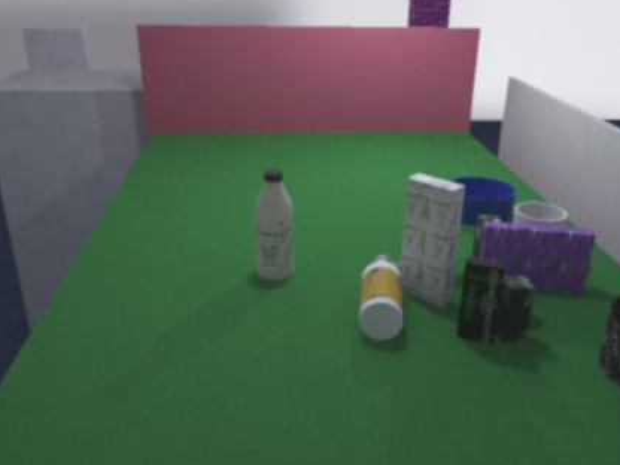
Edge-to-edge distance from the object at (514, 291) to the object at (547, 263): 13.2 centimeters
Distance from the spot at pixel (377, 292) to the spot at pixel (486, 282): 15.3 centimeters
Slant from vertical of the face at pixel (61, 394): 90 deg
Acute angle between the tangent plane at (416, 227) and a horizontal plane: 90 deg
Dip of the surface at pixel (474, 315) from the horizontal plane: 90 deg
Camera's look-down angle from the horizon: 24 deg
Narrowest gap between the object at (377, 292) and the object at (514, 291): 13.5 centimeters
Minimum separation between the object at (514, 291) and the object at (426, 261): 8.9 centimeters
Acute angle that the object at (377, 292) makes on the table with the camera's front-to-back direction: 6 deg
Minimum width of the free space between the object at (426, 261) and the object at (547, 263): 8.1 centimeters
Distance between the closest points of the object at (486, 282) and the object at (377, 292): 8.0 centimeters
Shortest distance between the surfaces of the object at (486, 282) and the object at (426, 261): 6.6 centimeters
